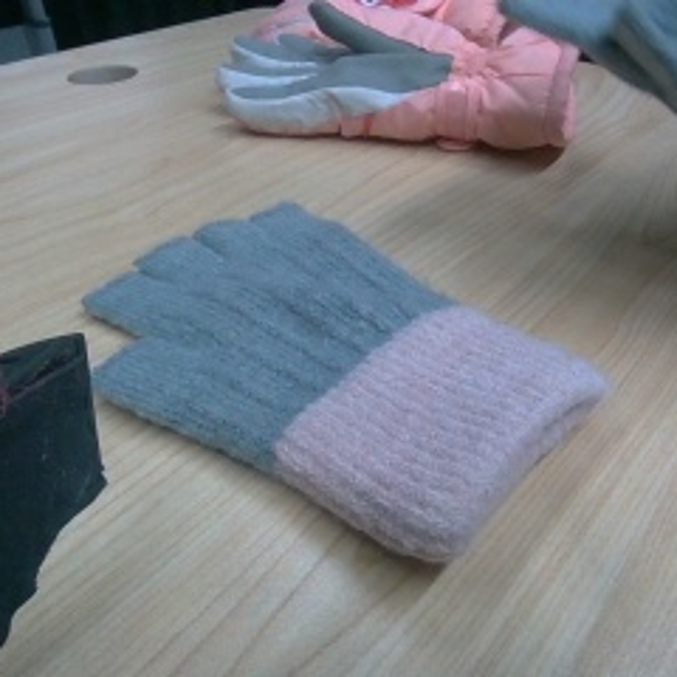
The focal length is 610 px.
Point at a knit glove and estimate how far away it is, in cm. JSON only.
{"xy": [314, 365], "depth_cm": 17.5}
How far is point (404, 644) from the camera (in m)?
0.126
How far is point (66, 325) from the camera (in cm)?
21.1
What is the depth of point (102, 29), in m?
1.635
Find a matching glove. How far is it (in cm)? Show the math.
Position in the image: (399, 80)
Endpoints: (230, 62), (571, 83)
Size in the image = √((571 - 230)² + (83 - 62)²) = 342 px
Real size ≈ 19.4 cm
Depth = focal length · real size / size in the image = 610 · 19.4 / 342 = 34.6 cm
